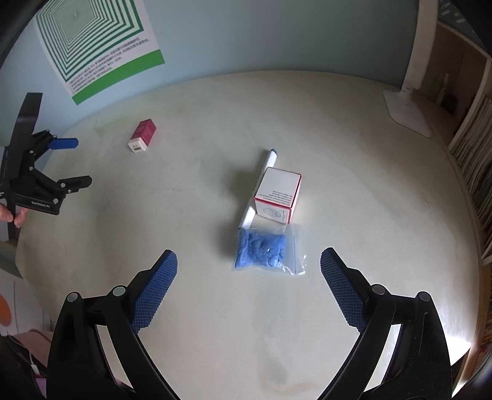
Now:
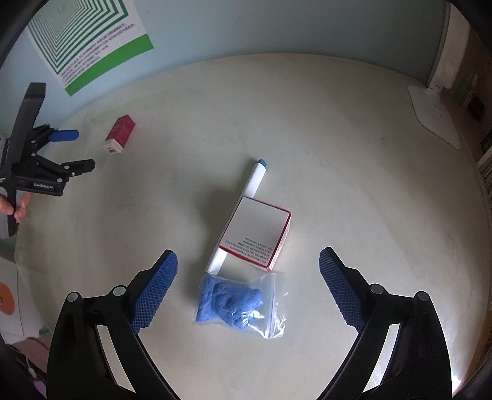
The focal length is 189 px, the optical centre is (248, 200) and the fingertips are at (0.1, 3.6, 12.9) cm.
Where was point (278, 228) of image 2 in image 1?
[294, 184]
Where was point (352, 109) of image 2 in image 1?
[336, 112]
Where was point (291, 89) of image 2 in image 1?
[287, 99]
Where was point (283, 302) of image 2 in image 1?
[303, 245]
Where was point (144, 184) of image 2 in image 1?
[174, 172]
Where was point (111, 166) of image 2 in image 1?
[136, 162]
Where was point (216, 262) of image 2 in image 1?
[248, 219]
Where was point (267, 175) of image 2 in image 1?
[278, 159]
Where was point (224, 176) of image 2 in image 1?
[244, 162]
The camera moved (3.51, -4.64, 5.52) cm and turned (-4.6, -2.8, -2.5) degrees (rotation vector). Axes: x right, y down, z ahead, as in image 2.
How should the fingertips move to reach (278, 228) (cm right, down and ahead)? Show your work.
Same point in image 1: (294, 184)
Lens distortion: small
Corrected for the turn = (294, 184) rotated by (4.6, 2.8, 2.5) degrees = (305, 171)
Disparity in y = 171 - 228 = -57 px
Pixels from centre = 171 - 200 = -29 px
Depth = (focal length × move down - pixels from centre × move ahead) / disparity = (189 × (-4.64) - (-29) × 5.52) / (-57) = (-876.96 - (-160.08)) / (-57) = -716.88 / (-57) = 12.6 cm
Right of the camera = (x - centre x) × depth / focal length = (278 - 248) × 12.6 / 189 = 2.0 cm
Down from the camera = (y - centre y) × depth / focal length = (228 - 200) × 12.6 / 189 = 1.9 cm
Offset = (right, down, depth) - fingertips = (2.0, 1.9, 12.6) - (0.1, 3.6, 12.9) = (1.9, -1.7, -0.3) cm
Would closing now pinch that exact spot? maybe
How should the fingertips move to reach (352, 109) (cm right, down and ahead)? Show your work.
Same point in image 1: (336, 112)
Lens distortion: large, but it mostly cancels out here
Corrected for the turn = (336, 112) rotated by (4.6, 2.8, 2.5) degrees = (356, 95)
Disparity in y = 95 - 109 = -14 px
Pixels from centre = 95 - 200 = -105 px
Depth = (focal length × move down - pixels from centre × move ahead) / disparity = (189 × (-4.64) - (-105) × 5.52) / (-14) = (-876.96 - (-579.6)) / (-14) = -297.36 / (-14) = 21.2 cm
Right of the camera ≈ 14.5 cm
Down from the camera ≈ -12.7 cm
Offset = (right, down, depth) - fingertips = (14.5, -12.7, 21.2) - (0.1, 3.6, 12.9) = (14.4, -16.3, 8.3) cm
Would closing now pinch that exact spot? no
